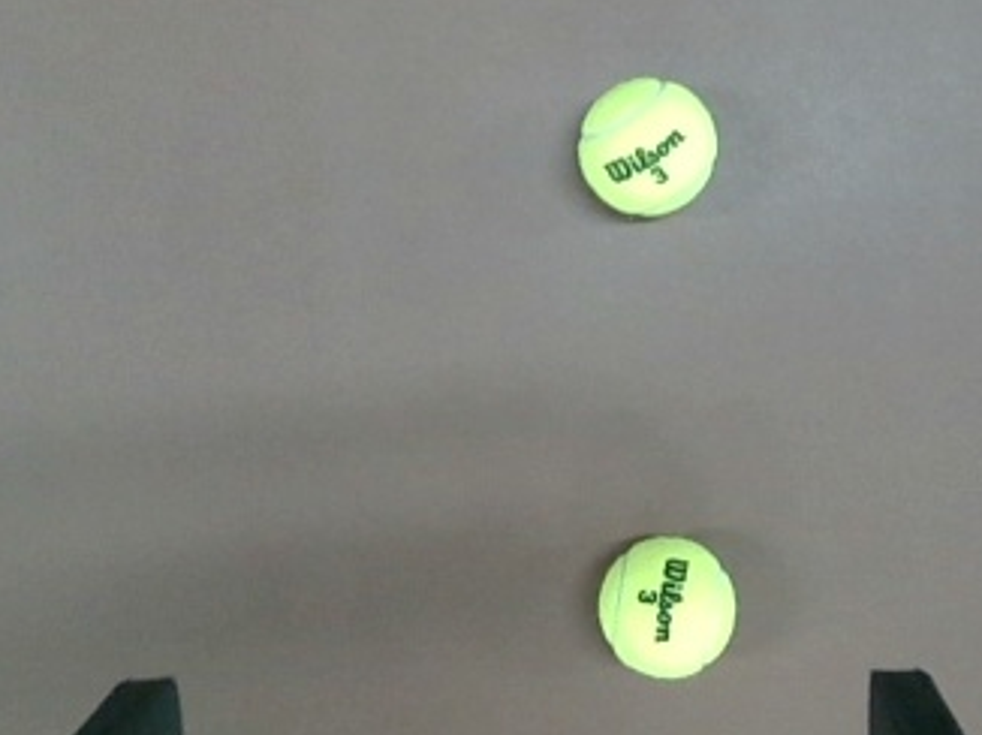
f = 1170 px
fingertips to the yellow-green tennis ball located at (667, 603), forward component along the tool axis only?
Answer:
around 38.1 cm
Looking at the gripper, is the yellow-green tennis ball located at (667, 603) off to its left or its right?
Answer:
right
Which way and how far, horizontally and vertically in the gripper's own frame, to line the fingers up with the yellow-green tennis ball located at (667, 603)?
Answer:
4.5 cm right / 14.6 cm down
